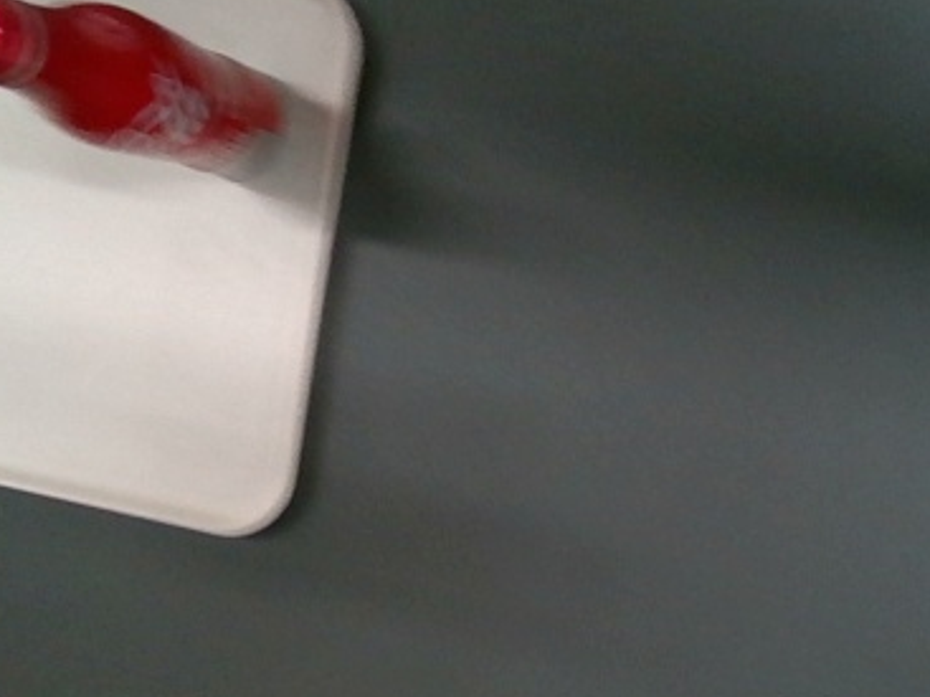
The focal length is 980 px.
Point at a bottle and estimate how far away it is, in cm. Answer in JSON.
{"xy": [105, 69], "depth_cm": 31.5}
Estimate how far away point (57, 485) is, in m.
0.484
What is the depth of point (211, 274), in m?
0.467
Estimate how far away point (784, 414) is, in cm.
44.6
